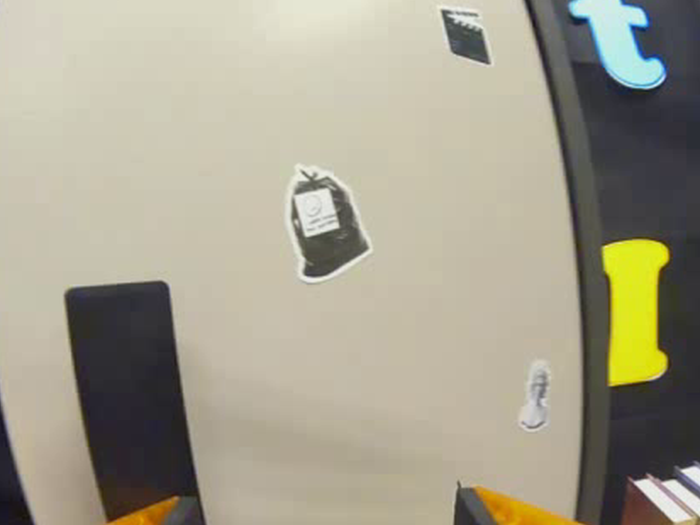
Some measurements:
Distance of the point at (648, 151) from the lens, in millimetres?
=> 938mm.
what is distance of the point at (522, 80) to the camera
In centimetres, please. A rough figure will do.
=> 34cm.
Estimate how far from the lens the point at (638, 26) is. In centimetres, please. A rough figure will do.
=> 95cm.
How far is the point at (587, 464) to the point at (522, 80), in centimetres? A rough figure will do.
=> 32cm.
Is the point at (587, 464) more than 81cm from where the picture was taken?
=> No.
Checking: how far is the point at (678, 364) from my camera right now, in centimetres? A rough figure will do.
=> 92cm.
